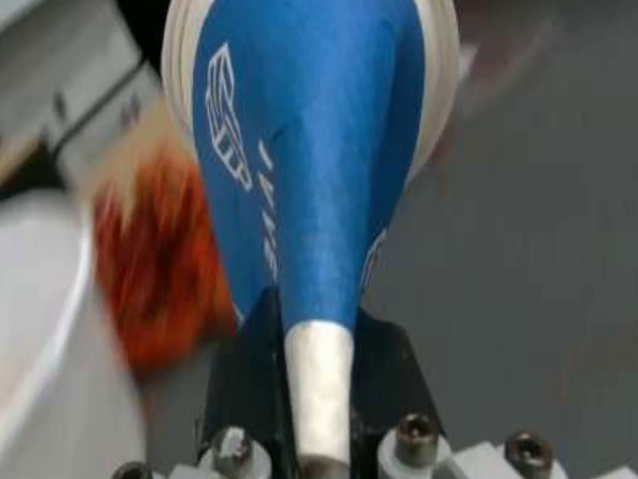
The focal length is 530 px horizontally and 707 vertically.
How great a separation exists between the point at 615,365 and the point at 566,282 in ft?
0.151

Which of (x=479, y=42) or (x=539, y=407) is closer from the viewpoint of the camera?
(x=539, y=407)

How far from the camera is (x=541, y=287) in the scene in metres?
0.280

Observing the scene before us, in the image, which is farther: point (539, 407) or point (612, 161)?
point (612, 161)

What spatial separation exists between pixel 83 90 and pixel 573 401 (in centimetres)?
296.8

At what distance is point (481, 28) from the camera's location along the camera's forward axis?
1.629 ft

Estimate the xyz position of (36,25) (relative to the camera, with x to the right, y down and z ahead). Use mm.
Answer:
(-1413, -803, 2512)

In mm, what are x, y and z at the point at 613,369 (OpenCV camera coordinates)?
(123, 42, 236)

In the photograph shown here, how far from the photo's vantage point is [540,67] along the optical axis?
0.419 metres

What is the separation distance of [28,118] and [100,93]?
455mm

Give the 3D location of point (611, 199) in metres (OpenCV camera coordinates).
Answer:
(0.155, -0.016, 0.304)

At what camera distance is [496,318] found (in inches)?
10.85

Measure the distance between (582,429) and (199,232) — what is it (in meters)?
0.250

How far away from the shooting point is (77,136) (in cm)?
268.8

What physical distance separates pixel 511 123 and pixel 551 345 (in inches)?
6.48

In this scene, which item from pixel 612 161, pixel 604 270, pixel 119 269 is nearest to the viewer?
pixel 604 270

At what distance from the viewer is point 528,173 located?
0.344m

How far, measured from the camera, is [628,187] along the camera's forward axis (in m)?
0.305

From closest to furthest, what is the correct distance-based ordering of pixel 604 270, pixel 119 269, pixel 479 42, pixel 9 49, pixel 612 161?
pixel 604 270 < pixel 612 161 < pixel 119 269 < pixel 479 42 < pixel 9 49

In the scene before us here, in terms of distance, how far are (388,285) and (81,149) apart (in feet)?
9.025

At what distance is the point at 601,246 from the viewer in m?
0.284

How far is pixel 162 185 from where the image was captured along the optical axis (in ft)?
1.388

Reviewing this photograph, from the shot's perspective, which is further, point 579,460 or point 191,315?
point 191,315
